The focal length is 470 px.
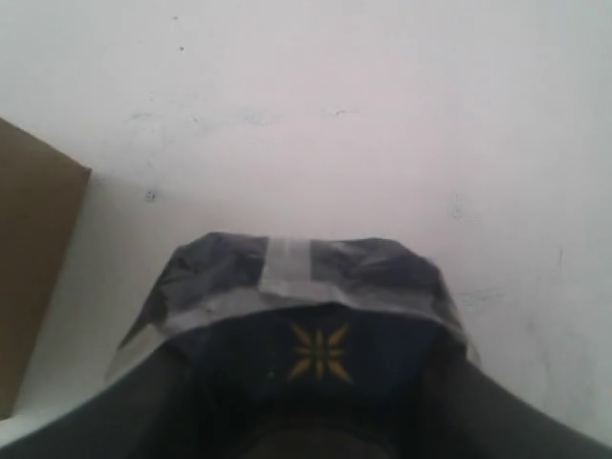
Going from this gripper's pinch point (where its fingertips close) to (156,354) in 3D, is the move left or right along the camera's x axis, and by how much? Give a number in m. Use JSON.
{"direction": "left", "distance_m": 0.027}

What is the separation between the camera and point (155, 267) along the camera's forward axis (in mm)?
277

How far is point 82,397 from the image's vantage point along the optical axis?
10.23 inches

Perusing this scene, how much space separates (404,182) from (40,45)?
0.26 metres

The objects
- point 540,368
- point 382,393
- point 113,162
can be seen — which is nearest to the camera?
point 382,393

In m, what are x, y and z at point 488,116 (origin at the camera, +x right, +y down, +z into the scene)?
(0.115, -0.059, 0.299)

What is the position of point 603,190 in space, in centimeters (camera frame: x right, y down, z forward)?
(17.9, -1.1, 28.5)

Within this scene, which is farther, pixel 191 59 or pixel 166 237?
pixel 191 59

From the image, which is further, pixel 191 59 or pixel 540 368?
pixel 191 59

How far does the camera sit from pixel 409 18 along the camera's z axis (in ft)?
1.04

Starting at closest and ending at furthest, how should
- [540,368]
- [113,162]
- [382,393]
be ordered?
[382,393], [540,368], [113,162]

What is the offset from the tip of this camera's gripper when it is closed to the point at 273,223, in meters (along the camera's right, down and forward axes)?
(-0.019, -0.024, 0.163)

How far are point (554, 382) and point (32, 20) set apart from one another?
1.291ft

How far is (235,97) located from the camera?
304 millimetres

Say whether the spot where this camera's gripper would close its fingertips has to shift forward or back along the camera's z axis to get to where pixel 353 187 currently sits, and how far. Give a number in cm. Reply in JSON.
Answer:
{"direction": "forward", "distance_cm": 16.8}

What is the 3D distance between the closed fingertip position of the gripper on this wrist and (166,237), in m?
0.18

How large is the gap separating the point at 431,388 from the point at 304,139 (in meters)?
0.23

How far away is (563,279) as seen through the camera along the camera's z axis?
272 millimetres

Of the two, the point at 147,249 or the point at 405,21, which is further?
the point at 405,21

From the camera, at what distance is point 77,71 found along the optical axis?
0.31m

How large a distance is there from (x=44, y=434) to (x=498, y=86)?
0.31 metres

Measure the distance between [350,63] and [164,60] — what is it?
122 mm

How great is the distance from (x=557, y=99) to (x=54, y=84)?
32.2 centimetres

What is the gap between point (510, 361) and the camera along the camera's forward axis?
26.2 centimetres

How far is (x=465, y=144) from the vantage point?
294mm

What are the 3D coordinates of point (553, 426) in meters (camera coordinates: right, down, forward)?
(0.036, 0.031, 0.068)

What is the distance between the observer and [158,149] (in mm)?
296
